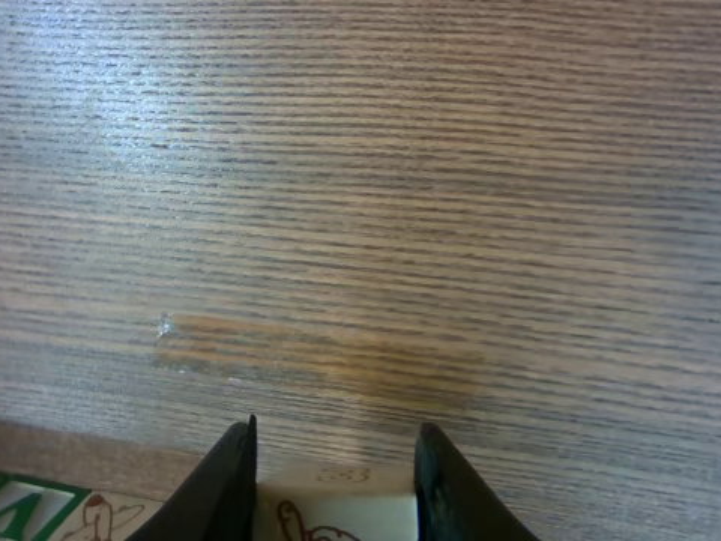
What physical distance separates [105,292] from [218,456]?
0.080 meters

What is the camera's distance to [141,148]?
12.5 cm

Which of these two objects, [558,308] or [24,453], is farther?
[24,453]

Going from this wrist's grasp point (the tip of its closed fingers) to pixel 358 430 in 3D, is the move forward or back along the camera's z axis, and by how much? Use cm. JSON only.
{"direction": "forward", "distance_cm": 4.2}

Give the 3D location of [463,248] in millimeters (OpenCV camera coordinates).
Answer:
(26, -5, 123)

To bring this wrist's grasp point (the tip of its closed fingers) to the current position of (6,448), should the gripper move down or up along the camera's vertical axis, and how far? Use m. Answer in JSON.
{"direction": "down", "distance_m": 0.023}

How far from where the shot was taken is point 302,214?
0.409 ft

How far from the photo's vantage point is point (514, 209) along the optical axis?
120 millimetres

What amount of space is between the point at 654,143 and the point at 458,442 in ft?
0.292

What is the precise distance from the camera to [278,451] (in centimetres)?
14.0

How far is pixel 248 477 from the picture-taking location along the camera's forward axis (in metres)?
0.083

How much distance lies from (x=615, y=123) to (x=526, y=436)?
0.082m

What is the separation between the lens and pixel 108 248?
132 millimetres

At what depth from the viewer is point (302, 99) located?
11.9 centimetres

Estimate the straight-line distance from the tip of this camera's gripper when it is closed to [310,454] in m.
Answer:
0.049

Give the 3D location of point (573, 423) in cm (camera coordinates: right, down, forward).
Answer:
(5.6, 4.0, 13.0)

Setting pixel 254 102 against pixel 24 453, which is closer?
pixel 254 102

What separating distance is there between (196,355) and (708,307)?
5.23 inches

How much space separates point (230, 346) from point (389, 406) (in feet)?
0.154

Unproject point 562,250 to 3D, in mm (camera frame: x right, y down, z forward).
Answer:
(49, -5, 122)

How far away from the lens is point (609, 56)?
112mm

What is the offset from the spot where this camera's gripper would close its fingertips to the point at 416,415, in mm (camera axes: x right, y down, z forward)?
(20, 5, 39)

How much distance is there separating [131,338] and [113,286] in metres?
0.016

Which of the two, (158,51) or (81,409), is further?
(81,409)

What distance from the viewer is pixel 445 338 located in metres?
0.128
